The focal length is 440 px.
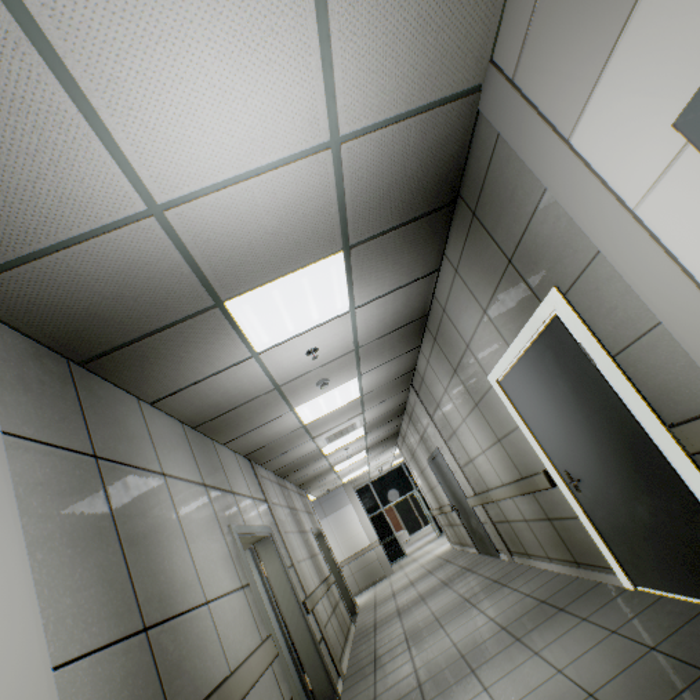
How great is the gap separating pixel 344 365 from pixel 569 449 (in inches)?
109

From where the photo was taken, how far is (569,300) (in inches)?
107

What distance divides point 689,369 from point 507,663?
3.04 meters

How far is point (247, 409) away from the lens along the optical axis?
17.2 feet

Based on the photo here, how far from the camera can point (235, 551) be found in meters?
4.39

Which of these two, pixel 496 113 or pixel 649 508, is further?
pixel 649 508

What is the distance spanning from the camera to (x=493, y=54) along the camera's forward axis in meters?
2.38

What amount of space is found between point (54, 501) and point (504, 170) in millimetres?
3079

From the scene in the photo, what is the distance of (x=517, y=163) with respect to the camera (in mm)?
2610

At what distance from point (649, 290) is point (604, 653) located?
2.58m

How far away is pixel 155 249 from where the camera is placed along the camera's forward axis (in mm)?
2523

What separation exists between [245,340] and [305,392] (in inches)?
76.7

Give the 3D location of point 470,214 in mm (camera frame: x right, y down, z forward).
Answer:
(958, -1069, 3401)

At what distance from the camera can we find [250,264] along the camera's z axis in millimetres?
3000

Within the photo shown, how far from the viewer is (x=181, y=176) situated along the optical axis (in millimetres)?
2193

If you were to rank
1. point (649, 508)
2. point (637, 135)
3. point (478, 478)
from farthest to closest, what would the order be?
point (478, 478)
point (649, 508)
point (637, 135)

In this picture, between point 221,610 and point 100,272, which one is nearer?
point 100,272

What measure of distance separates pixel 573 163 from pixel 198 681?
353cm

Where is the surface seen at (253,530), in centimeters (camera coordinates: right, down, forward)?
(-109, 208, 524)

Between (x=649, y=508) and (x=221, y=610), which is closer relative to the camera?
(x=649, y=508)

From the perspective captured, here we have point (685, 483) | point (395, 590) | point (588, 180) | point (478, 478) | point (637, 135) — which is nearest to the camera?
point (637, 135)

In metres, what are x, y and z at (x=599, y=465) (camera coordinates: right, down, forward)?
(1.91, 0.88, 3.23)

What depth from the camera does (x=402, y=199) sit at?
123 inches
